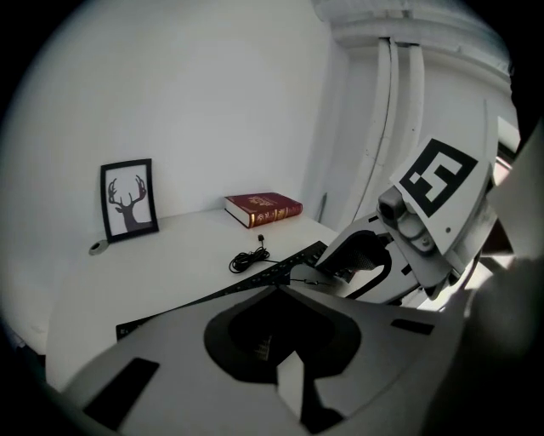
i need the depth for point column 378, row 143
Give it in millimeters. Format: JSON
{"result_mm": 504}
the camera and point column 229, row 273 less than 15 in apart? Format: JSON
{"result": true}
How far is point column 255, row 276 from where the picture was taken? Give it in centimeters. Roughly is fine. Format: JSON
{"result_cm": 21}
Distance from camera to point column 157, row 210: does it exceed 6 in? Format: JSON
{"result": true}
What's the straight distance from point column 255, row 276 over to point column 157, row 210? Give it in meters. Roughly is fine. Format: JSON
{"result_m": 0.37}
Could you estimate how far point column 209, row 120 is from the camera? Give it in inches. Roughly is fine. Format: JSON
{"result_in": 13}
